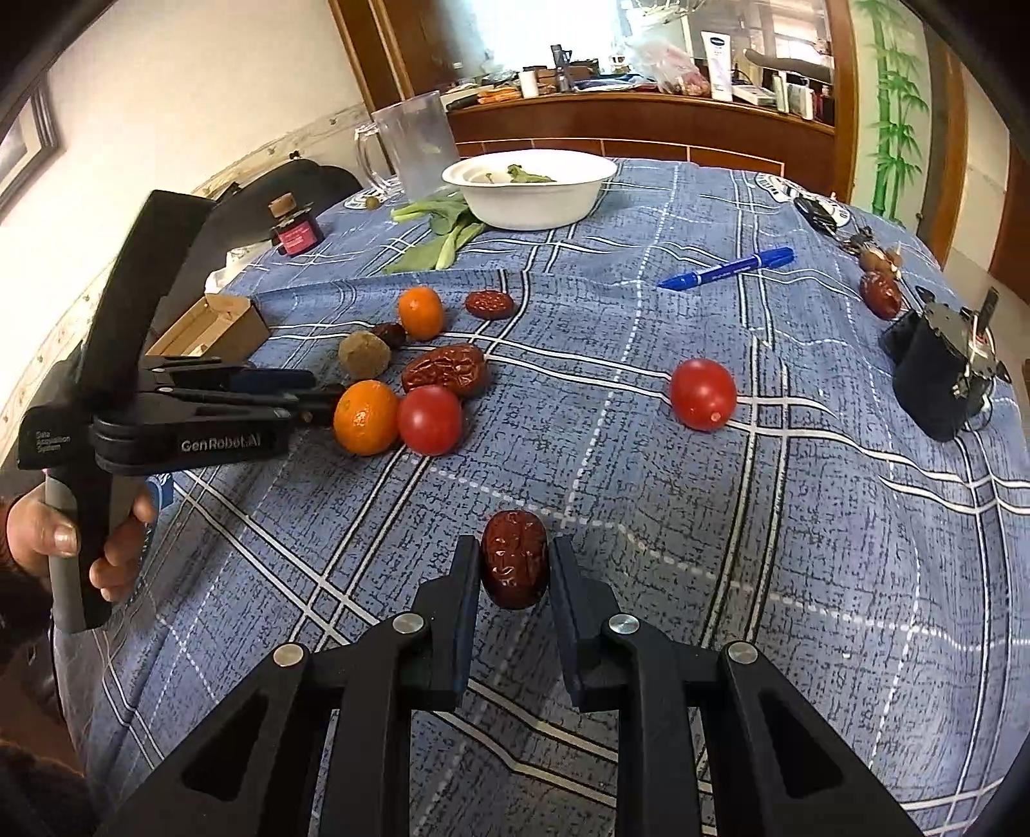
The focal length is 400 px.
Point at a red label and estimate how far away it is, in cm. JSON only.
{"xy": [295, 239], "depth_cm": 42.5}
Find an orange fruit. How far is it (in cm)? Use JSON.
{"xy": [366, 411], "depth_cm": 17.0}
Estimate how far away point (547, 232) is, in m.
0.30
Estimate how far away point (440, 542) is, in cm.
15.3
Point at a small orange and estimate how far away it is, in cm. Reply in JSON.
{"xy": [420, 309], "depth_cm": 22.0}
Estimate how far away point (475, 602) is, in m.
0.09
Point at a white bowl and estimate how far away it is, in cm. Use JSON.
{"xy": [506, 205], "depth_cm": 27.3}
